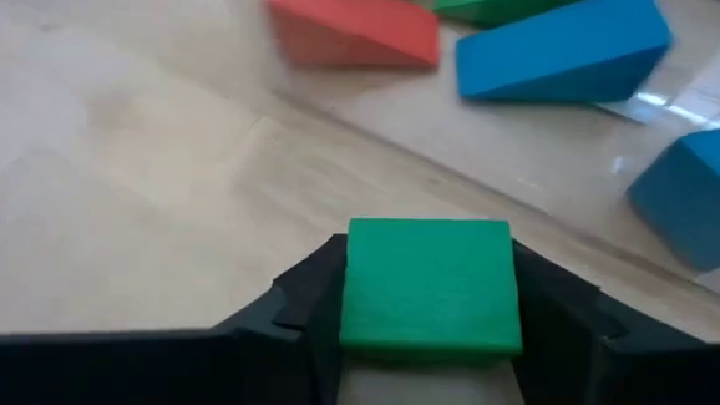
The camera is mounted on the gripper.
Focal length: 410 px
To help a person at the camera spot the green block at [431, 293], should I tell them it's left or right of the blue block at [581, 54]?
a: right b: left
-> b: left
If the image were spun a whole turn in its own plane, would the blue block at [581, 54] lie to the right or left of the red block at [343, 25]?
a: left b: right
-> b: right
